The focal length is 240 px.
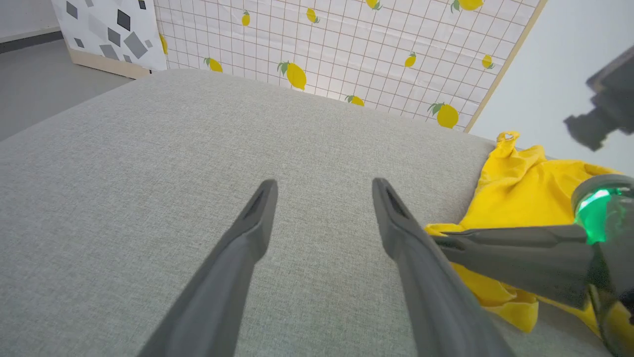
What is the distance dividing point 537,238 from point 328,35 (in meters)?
0.848

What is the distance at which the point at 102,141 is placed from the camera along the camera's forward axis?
0.826 ft

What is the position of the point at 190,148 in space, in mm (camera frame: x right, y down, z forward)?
(-135, -24, 258)

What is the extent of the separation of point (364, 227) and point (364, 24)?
77.2 cm

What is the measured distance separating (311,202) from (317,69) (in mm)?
773

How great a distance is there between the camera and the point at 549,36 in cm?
79.5

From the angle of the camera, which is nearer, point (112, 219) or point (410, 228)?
point (410, 228)

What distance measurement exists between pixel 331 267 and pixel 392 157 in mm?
172

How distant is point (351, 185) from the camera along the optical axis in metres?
0.250

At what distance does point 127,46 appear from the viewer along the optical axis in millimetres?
981

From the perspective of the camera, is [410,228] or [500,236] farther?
[500,236]

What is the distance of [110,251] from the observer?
169 millimetres

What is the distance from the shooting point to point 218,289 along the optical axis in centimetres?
6.3

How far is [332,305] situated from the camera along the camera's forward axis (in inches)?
6.48

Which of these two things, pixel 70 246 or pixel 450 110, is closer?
pixel 70 246

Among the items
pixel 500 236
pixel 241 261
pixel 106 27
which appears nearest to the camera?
pixel 241 261

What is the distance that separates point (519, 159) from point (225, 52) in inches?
38.28

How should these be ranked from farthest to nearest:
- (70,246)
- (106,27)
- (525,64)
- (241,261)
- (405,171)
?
(106,27) → (525,64) → (405,171) → (70,246) → (241,261)

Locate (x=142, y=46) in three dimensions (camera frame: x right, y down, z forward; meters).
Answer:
(-0.713, -0.508, 0.968)

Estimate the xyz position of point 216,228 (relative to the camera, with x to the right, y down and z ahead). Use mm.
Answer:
(-79, 47, 193)

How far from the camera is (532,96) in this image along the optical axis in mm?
921

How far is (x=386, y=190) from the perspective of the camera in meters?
0.096

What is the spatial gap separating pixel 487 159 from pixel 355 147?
0.621 feet
